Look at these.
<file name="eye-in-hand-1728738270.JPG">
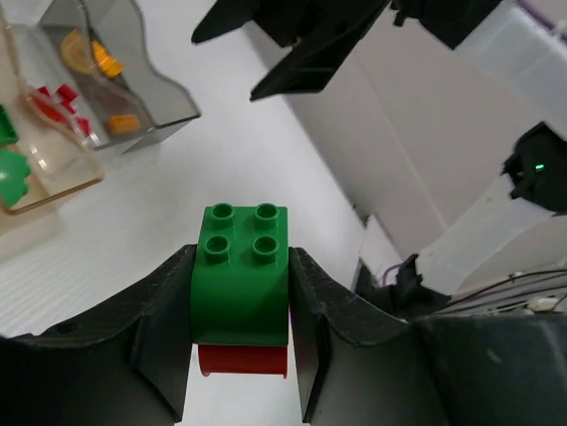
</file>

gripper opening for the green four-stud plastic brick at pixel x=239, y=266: 3.1 cm
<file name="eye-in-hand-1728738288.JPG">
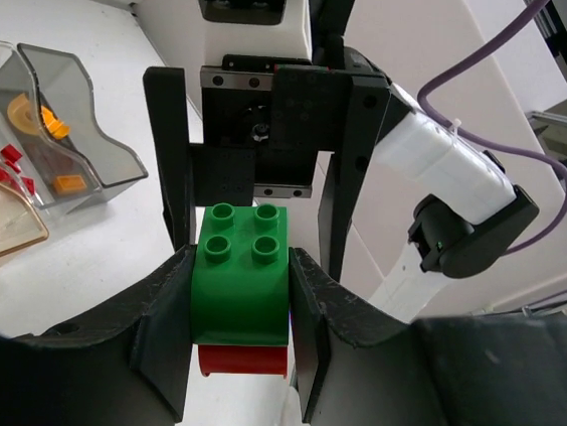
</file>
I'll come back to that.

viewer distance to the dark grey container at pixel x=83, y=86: 43.9 cm
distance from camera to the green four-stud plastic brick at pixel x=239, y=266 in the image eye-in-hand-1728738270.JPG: 12.8 cm
